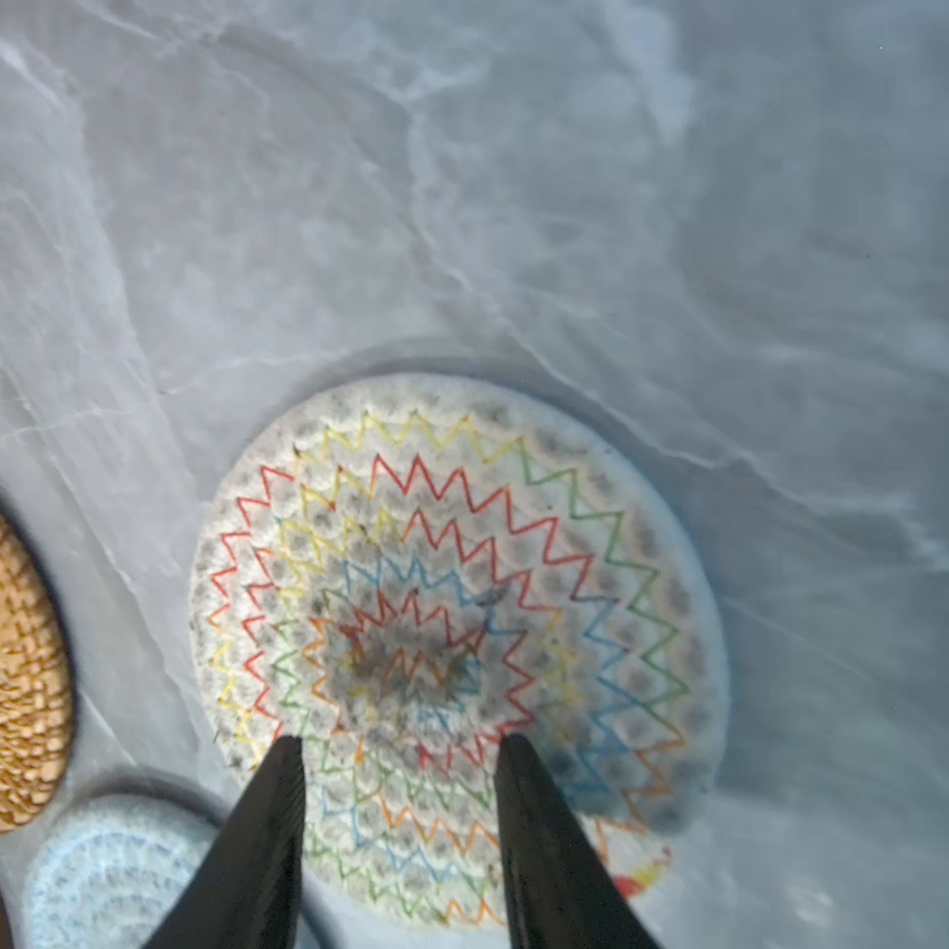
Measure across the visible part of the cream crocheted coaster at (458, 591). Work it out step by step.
Actual size ≈ 8.8 cm
Edges: (404, 372), (499, 854)
Apparent size = √((499 - 404)² + (854 - 372)²) = 491 px
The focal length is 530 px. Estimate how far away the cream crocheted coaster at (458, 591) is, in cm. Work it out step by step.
Distance from the camera = focal length · actual size / apparent size = 530 · 8.8 / 491 = 9.5 cm
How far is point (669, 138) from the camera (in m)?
0.08
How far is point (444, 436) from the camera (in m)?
0.10
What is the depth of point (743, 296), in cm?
8.0
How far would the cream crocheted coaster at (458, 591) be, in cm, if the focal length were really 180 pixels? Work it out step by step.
Distance from the camera = focal length · actual size / apparent size = 180 · 8.8 / 491 = 3.2 cm
